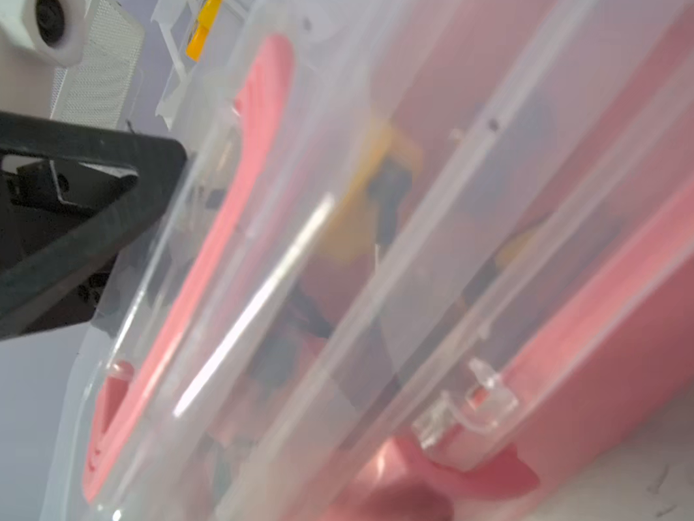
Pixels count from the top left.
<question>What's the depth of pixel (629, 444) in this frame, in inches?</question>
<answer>I'd estimate 5.1 in.</answer>
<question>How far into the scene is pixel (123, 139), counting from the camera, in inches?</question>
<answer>5.3 in or so.</answer>
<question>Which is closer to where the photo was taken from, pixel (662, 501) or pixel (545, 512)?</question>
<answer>Pixel (662, 501) is the nearer one.</answer>
